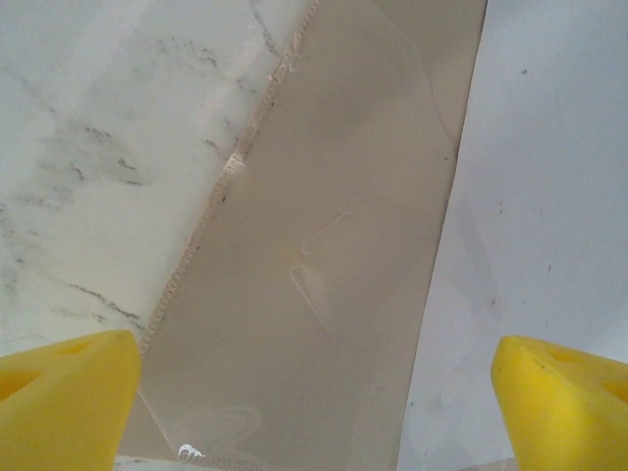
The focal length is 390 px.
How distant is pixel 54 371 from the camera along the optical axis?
0.071 metres

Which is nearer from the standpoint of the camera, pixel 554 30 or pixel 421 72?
pixel 421 72

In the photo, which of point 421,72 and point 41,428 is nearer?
point 41,428

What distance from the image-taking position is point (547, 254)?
181 millimetres

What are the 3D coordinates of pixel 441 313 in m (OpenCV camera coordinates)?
(0.054, 0.034, 0.161)

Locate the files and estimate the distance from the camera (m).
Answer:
(549, 177), 0.173 m

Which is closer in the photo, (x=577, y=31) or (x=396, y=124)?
(x=396, y=124)

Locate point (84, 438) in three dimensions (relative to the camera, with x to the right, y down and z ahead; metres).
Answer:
(-0.045, 0.040, 0.075)

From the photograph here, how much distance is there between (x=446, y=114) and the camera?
0.145 metres

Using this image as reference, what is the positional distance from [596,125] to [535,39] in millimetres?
56

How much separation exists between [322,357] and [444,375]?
0.063 metres

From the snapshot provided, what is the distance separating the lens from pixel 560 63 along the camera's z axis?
16.4 centimetres

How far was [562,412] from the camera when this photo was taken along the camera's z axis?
0.229 ft

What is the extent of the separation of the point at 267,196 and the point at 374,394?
0.092m

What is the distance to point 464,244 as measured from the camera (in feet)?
0.523

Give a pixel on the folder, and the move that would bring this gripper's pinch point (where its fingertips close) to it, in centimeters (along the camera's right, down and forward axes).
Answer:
(324, 245), offset (0.3, -2.5, 3.9)

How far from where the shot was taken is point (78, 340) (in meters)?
0.085

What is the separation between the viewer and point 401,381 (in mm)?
159

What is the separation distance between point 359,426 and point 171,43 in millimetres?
151
